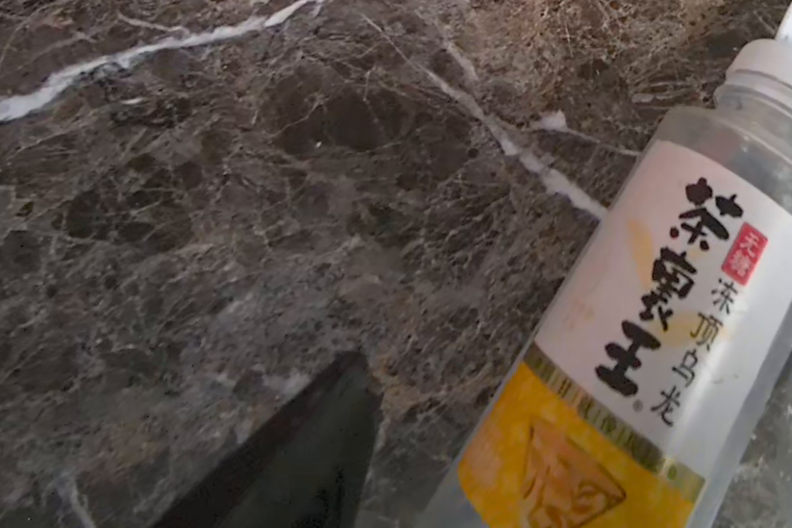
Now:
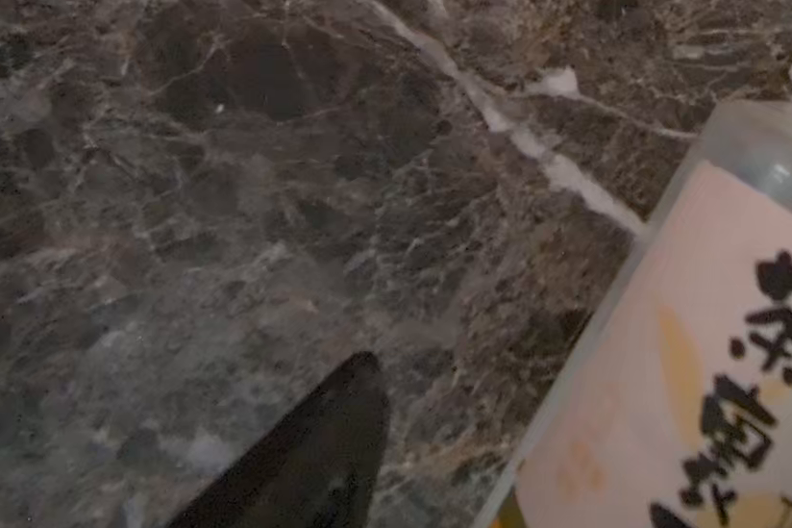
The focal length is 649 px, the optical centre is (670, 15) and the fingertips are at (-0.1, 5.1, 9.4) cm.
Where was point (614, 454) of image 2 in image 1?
[600, 299]
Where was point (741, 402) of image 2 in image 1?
[676, 261]
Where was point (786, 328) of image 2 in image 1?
[702, 219]
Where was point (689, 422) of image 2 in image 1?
[645, 275]
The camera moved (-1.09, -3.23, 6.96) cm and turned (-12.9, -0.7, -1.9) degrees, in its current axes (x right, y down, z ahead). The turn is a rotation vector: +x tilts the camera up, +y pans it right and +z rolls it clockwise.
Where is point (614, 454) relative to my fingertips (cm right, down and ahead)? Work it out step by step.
Match in image 1: (600, 299)
Lens distortion: small
With the camera's turn undone = (600, 299) rotated by (12.9, 0.7, 1.9) degrees = (606, 136)
Parallax in y = 136 − 454 = -318 px
Pixels from centre = 136 − 15 = 121 px
Depth = (focal length × move down − pixels from centre × move ahead) ÷ parallax = (649 × (-3.23) − 121 × 6.96) ÷ (-318) = (-2096.27 − 842.16) ÷ (-318) = -2938.43 ÷ (-318) = 9.2 cm
Right of the camera ≈ -0.8 cm
Down from the camera ≈ 5.9 cm
Offset = (right, down, depth) − fingertips = (-0.8, 5.9, 9.2) − (-0.1, 5.1, 9.4) = (-0.7, 0.8, -0.2) cm
Would the fingertips close on that exact spot? yes
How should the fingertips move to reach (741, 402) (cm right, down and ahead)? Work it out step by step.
Match in image 1: (676, 261)
Lens distortion: small
With the camera's turn undone = (676, 261) rotated by (12.9, 0.7, 1.9) degrees = (678, 105)
Parallax in y = 105 − 402 = -297 px
Pixels from centre = 105 − 15 = 90 px
Depth = (focal length × move down − pixels from centre × move ahead) ÷ parallax = (649 × (-3.23) − 90 × 6.96) ÷ (-297) = (-2096.27 − 626.4) ÷ (-297) = -2722.67 ÷ (-297) = 9.2 cm
Right of the camera ≈ 1.0 cm
Down from the camera ≈ 5.1 cm
Offset = (right, down, depth) − fingertips = (1.0, 5.1, 9.2) − (-0.1, 5.1, 9.4) = (1.1, 0.0, -0.2) cm
Would the fingertips close on that exact spot? yes
